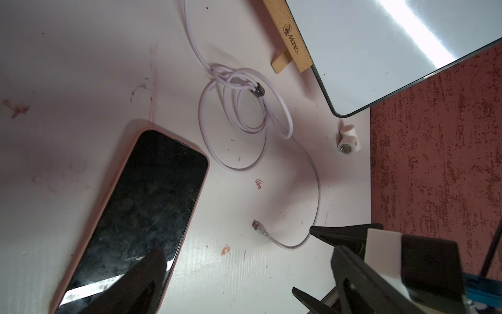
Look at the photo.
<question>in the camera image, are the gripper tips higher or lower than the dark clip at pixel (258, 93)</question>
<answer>Lower.</answer>
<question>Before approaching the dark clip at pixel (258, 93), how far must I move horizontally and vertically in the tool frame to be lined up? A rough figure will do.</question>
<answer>1 cm to the right; 5 cm up.</answer>
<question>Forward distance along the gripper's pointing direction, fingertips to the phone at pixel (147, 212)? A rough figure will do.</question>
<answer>Approximately 6 cm.</answer>
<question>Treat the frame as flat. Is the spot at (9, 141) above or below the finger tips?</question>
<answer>Above.</answer>
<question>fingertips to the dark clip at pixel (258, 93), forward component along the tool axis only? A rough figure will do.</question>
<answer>Approximately 19 cm.</answer>
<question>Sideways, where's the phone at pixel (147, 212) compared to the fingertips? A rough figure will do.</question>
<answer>9 cm to the left.</answer>
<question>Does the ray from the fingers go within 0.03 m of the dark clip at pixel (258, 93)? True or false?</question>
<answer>False.</answer>
